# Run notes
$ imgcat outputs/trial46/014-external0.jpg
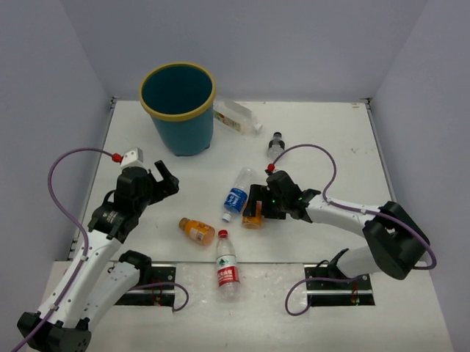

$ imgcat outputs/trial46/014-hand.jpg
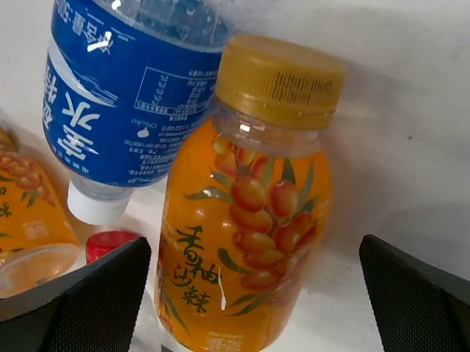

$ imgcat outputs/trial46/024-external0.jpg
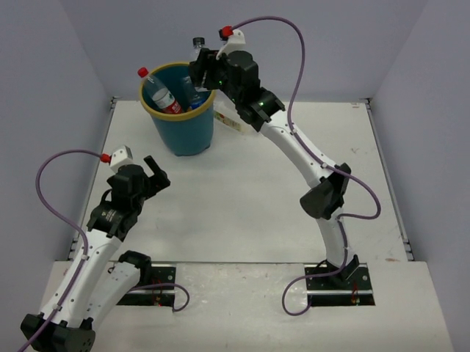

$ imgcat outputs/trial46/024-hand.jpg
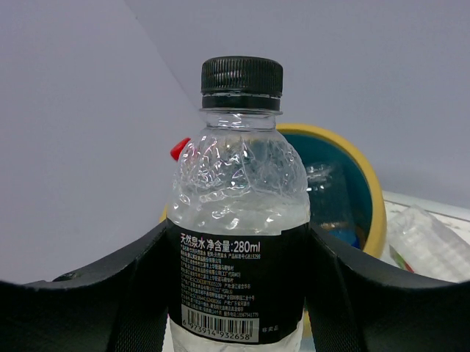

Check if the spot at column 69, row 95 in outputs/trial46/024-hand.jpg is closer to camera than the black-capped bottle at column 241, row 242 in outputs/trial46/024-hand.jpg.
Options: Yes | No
No
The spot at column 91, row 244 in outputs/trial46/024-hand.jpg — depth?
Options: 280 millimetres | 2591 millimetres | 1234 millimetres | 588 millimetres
588 millimetres
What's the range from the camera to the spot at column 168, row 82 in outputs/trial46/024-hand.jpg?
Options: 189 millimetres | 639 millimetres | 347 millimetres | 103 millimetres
639 millimetres
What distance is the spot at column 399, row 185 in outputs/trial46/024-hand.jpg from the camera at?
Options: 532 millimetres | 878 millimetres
532 millimetres
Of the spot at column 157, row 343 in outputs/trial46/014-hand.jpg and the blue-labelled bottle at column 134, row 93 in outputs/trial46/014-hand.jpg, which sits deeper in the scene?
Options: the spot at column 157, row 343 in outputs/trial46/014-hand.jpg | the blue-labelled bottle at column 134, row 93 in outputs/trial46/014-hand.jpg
the spot at column 157, row 343 in outputs/trial46/014-hand.jpg
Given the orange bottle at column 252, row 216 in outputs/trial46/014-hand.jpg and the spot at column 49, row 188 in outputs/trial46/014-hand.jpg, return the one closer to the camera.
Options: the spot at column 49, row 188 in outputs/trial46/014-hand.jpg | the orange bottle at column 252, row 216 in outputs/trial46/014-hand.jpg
the orange bottle at column 252, row 216 in outputs/trial46/014-hand.jpg
